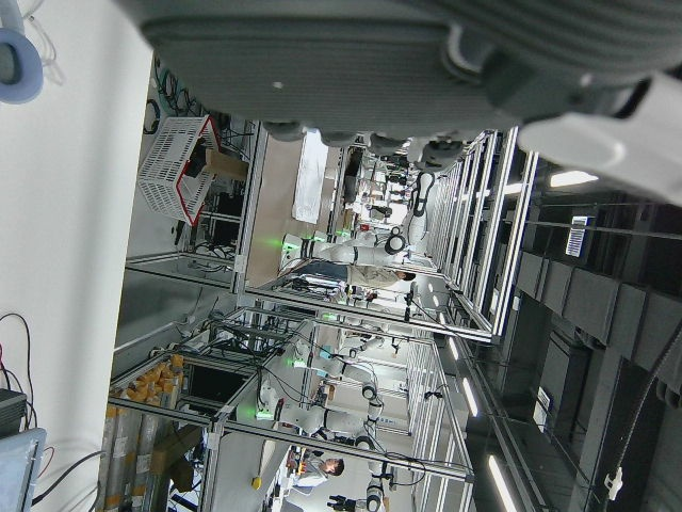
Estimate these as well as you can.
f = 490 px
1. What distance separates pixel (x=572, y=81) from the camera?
~0.080 meters.
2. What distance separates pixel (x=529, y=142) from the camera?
~0.102 meters.
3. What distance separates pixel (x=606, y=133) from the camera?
~0.094 meters.
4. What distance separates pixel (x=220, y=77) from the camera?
~0.102 meters.
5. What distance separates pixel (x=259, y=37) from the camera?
~0.088 meters.
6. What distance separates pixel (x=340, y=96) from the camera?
~0.101 meters.
